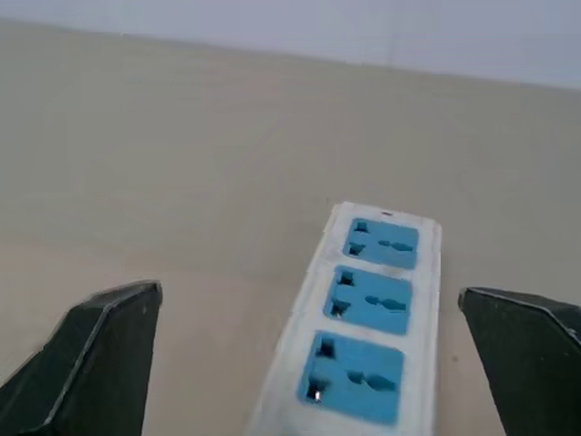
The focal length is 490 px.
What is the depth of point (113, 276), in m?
0.245
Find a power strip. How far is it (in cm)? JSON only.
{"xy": [363, 364], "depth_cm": 16.9}
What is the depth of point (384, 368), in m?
0.168
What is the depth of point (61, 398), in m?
0.060
